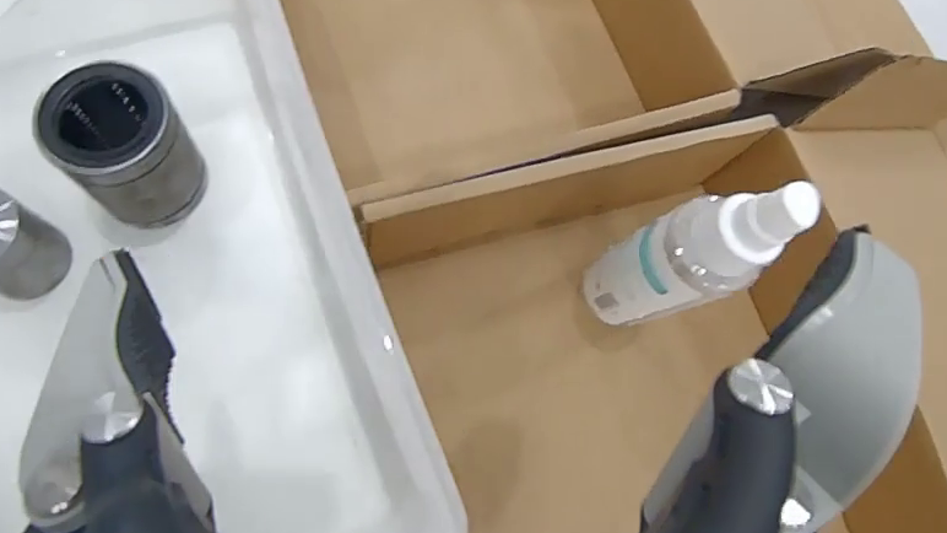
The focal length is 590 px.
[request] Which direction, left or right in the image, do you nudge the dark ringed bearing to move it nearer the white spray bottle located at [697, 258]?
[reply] right
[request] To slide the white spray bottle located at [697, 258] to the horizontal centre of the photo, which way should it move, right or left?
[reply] left
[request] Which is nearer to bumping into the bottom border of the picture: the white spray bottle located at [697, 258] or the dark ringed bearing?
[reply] the white spray bottle
